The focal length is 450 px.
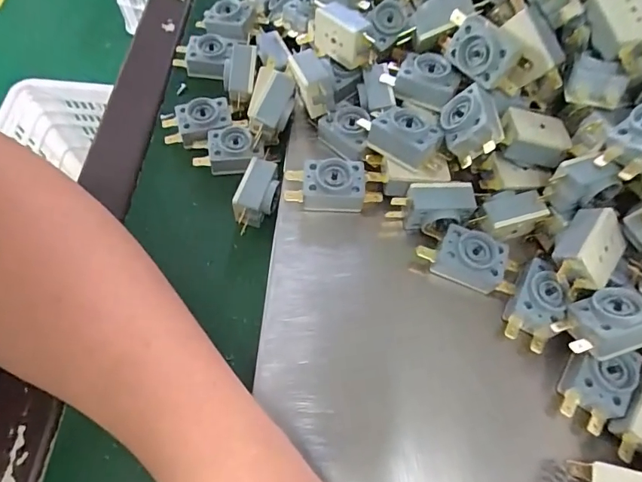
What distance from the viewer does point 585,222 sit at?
0.24 metres

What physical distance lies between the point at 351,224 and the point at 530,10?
0.17 m

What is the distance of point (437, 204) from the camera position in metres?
0.26

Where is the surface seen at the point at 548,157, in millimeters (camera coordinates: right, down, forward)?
(132, -49, 260)

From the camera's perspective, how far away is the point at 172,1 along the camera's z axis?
1.298 feet

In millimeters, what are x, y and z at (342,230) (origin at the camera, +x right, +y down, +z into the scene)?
(13, -7, 278)

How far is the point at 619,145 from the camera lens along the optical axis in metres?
0.24

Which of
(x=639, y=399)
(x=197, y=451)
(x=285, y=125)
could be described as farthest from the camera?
(x=285, y=125)

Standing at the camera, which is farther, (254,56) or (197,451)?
(254,56)

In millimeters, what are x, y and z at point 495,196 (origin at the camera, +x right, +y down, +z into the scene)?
(103, -26, 263)

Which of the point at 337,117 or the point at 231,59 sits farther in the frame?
the point at 231,59

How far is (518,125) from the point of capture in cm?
25.5

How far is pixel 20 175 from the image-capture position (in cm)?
22.8

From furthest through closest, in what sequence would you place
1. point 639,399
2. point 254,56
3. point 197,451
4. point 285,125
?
point 254,56 → point 285,125 → point 639,399 → point 197,451

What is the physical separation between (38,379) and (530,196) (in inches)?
10.95

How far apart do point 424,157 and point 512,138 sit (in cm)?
5.1

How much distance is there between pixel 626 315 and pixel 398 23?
22.3cm

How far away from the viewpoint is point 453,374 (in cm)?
25.4

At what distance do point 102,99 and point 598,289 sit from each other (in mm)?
1020

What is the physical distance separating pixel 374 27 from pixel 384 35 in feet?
0.03

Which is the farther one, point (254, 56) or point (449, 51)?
point (254, 56)

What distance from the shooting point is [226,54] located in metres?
0.34

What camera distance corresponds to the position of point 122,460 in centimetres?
23.2
